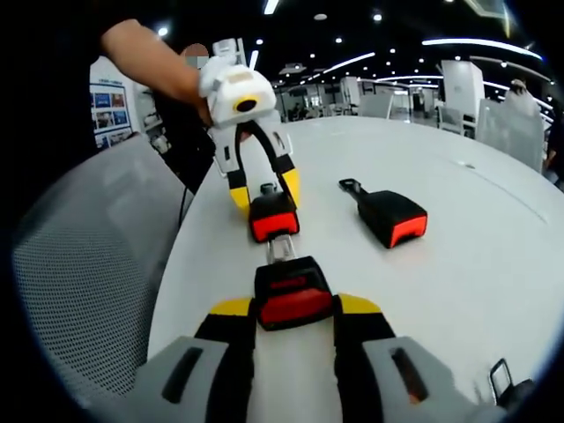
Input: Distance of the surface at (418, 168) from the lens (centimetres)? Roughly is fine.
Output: about 29 centimetres
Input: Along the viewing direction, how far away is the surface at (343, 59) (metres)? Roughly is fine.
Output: about 4.30 metres
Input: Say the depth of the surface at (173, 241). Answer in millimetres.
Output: about 255 millimetres
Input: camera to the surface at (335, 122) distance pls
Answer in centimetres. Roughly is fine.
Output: about 108 centimetres
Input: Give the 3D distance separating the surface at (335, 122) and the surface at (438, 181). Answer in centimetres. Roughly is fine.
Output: about 101 centimetres
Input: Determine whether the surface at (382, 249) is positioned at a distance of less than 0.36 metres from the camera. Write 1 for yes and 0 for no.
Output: 1
